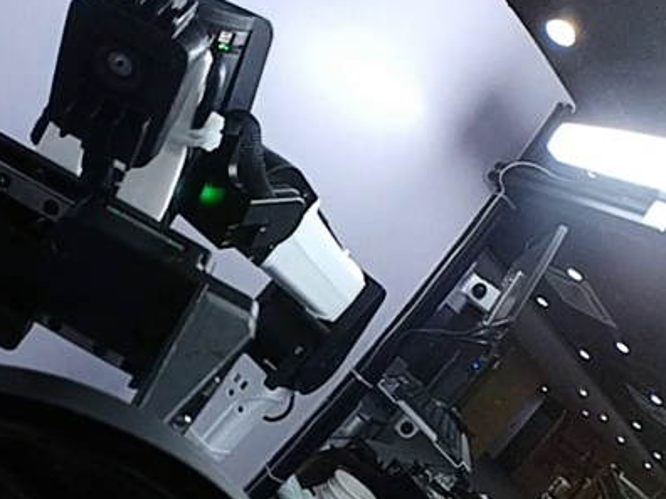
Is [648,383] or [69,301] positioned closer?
[69,301]

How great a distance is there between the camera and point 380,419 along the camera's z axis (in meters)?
0.850

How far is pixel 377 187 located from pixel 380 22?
8.96 inches

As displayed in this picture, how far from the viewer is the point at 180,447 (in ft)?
0.246

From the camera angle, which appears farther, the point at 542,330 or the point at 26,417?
the point at 542,330

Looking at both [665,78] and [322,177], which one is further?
[665,78]

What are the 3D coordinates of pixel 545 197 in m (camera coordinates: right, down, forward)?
(0.286, -0.069, 0.740)

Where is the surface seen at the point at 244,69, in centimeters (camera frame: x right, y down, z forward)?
(-3.9, -8.3, 25.4)

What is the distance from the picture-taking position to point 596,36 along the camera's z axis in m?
2.554

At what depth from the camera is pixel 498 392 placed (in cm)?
438.2

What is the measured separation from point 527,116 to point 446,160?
0.175 metres

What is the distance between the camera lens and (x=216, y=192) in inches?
11.36

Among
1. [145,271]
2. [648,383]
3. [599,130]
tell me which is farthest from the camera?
[648,383]

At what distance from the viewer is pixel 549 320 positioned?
4493 mm

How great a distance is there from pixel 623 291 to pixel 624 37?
2.423 m

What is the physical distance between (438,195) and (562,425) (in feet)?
14.484

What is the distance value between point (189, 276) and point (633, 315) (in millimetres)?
4794

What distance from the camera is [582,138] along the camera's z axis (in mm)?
688

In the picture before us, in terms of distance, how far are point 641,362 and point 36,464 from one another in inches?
199.30

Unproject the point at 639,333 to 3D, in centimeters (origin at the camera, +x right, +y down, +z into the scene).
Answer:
(252.4, 65.2, 424.9)

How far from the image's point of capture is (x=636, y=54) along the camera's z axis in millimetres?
2419

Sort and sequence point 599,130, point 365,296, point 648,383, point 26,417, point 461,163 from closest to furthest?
1. point 26,417
2. point 365,296
3. point 599,130
4. point 461,163
5. point 648,383

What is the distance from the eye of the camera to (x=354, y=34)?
2.408 ft
